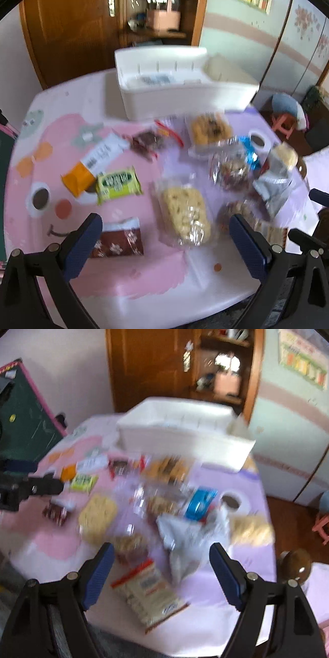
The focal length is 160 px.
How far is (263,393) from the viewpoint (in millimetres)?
626

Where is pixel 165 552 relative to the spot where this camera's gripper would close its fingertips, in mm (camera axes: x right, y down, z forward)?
(3, 42, 89)

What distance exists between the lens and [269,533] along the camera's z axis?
0.198 meters

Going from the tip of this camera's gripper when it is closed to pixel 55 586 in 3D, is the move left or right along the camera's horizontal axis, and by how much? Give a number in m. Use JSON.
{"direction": "left", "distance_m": 0.059}

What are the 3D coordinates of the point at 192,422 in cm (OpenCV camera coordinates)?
(9.7, -25.0, 49.9)

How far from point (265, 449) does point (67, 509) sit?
1159mm

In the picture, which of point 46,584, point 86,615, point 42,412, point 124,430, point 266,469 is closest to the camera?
point 46,584

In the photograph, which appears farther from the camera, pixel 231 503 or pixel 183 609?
pixel 231 503

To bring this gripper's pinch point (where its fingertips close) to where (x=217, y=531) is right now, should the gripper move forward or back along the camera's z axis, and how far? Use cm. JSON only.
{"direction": "forward", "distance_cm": 4.7}

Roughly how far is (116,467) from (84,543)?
168 mm

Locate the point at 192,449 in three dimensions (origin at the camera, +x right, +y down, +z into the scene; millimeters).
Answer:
(60, -95, 324)

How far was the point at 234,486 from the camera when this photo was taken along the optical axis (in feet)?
1.019

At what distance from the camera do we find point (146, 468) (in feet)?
0.973

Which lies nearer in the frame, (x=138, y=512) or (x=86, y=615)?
(x=86, y=615)

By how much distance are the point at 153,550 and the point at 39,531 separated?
235 millimetres

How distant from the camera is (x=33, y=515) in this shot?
25.5 cm

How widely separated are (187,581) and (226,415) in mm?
494

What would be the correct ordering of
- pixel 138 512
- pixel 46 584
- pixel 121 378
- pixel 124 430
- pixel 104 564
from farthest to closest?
1. pixel 121 378
2. pixel 124 430
3. pixel 138 512
4. pixel 104 564
5. pixel 46 584

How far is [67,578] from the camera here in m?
0.064

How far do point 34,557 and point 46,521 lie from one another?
3.22 inches

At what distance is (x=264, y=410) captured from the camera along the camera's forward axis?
0.702m

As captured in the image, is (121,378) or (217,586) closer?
(217,586)

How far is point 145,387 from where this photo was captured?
4.345 feet

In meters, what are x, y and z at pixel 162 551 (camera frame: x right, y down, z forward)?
(-0.003, 0.085, 0.217)

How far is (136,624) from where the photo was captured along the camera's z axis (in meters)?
0.145

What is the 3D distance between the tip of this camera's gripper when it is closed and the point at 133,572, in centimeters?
9.4

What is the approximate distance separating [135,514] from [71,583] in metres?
0.203
